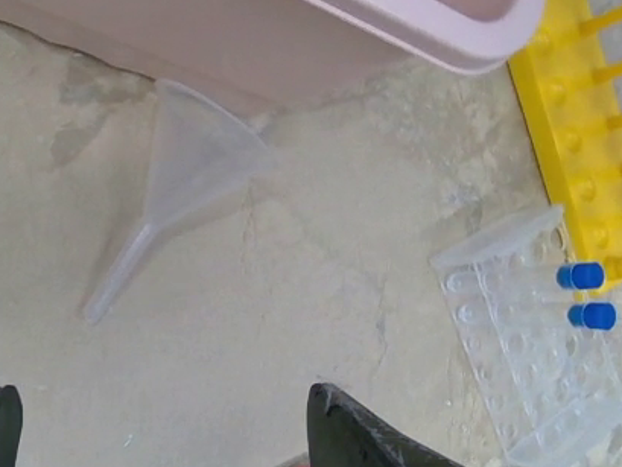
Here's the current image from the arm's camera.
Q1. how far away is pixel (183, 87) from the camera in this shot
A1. Approximately 0.292 m.

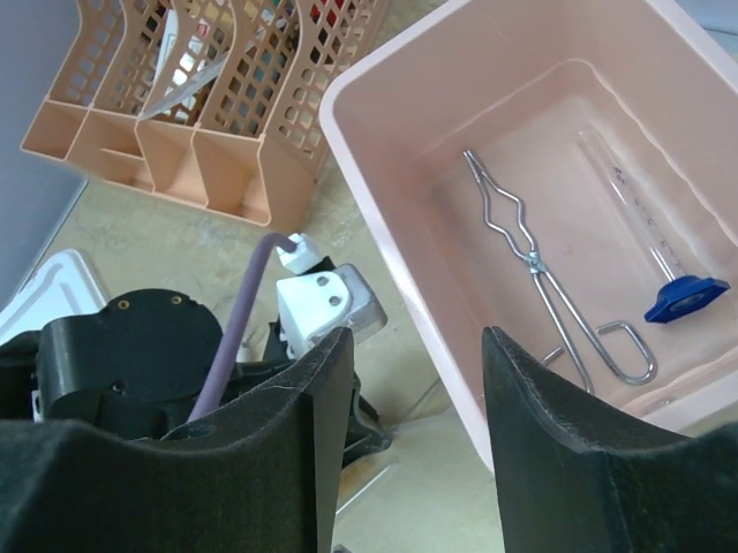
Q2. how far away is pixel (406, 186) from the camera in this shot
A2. Approximately 0.421 m.

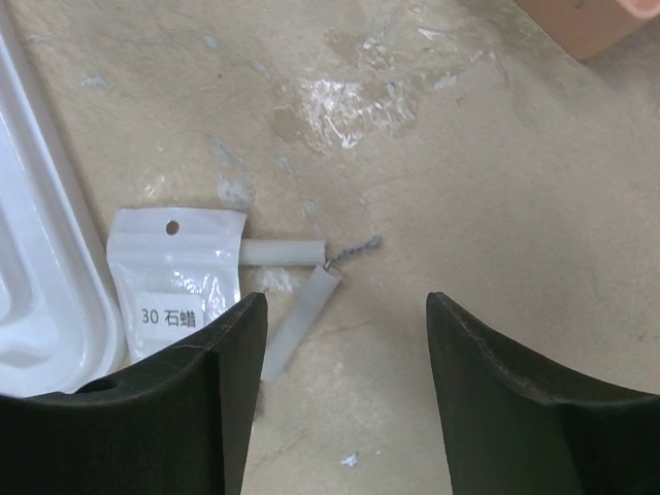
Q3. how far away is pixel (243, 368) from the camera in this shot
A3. Approximately 0.116 m.

